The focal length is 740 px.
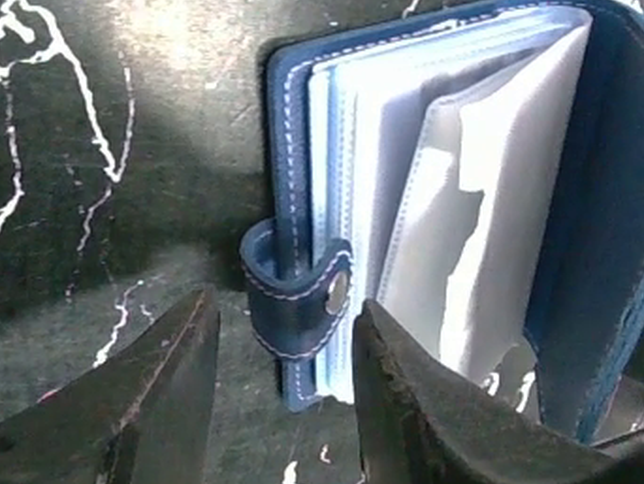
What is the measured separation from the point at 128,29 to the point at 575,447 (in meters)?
0.099

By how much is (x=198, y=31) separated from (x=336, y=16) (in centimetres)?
3.0

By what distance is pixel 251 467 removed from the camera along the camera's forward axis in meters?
0.215

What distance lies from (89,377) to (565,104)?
0.391ft

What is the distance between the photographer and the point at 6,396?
0.157m

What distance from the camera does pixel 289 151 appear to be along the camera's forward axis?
148 millimetres

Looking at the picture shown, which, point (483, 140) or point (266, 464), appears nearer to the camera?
point (483, 140)

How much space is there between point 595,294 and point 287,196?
0.238 ft

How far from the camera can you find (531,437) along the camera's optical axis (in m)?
0.079

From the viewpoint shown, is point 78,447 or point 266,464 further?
point 266,464

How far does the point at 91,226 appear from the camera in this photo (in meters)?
0.146

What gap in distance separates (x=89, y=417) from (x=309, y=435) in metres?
0.145

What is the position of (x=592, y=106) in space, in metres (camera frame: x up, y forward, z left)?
(0.031, 0.172, -0.062)

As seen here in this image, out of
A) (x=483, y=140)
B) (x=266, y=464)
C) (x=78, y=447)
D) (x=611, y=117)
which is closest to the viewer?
(x=78, y=447)

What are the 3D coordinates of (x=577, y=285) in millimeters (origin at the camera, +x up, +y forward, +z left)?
(-10, 177, -60)

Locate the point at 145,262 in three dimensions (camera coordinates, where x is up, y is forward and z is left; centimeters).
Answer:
(-0.4, 15.7, 3.8)

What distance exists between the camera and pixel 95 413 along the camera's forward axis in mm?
85

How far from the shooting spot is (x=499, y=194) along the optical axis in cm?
15.1

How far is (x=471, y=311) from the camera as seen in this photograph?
0.541 feet

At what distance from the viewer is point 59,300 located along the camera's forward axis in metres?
0.151

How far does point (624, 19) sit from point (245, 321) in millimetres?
110

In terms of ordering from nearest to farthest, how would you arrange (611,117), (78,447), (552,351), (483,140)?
(78,447), (483,140), (611,117), (552,351)
